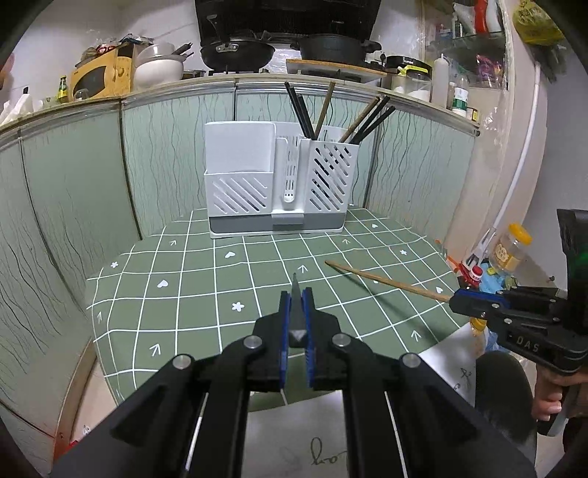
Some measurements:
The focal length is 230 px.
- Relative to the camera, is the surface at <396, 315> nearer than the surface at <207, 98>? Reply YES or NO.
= YES
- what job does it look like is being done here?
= it looks like someone is using a hand-held gripper to handle chopsticks around the white holder.
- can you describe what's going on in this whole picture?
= it's a kitchen-like space with a small table covered by a green cloth with a white grid, and a white plastic rack of chopsticks standing at the back. behind it there's a curved counter with pans, pots and bottles on top. a black gripper fills the bottom of the view, and a hand holds another black gripper device on the right.
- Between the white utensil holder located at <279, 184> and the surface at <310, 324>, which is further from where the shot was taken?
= white utensil holder located at <279, 184>
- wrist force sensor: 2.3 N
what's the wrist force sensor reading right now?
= 2.3 N
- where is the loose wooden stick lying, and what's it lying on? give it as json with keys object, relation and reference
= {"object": "wooden stick", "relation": "on", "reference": "green tablecloth"}
